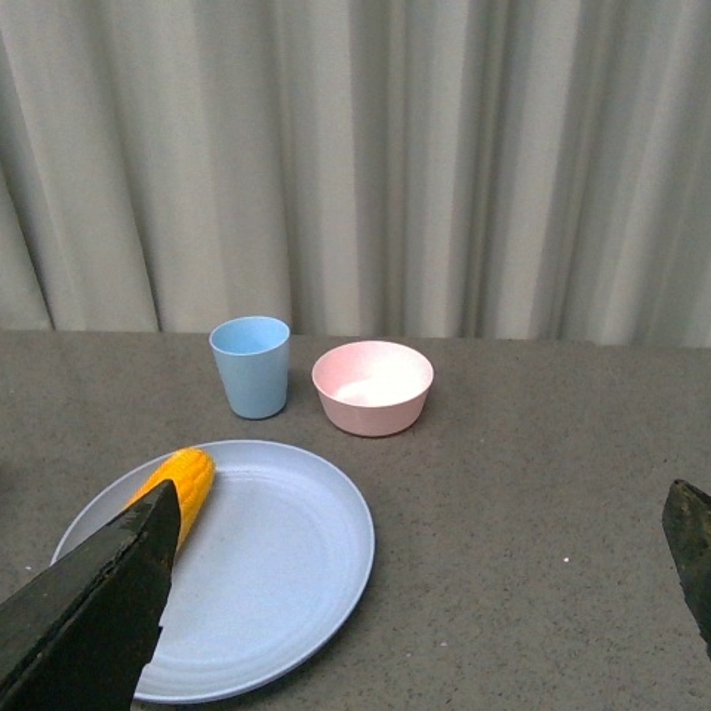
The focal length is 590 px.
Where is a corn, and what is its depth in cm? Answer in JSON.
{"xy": [188, 467], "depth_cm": 46.9}
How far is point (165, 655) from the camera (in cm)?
36.7
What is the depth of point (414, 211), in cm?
68.5
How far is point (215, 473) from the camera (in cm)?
50.5
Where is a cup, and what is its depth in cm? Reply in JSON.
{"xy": [254, 339], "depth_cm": 61.1}
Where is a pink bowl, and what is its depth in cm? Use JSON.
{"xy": [372, 384], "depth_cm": 63.6}
